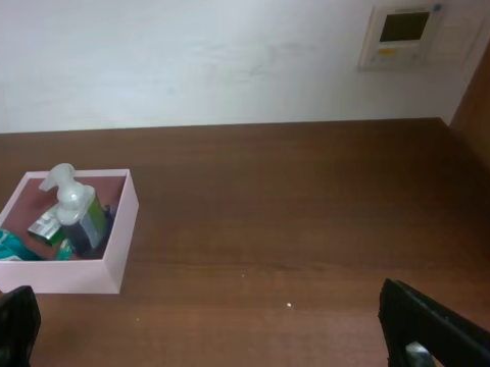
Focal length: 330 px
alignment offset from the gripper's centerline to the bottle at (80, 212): 7.0 in to the left and 7.0 in down
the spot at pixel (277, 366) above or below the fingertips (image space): below
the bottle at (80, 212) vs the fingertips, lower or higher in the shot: higher
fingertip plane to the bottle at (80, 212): 14.3 in
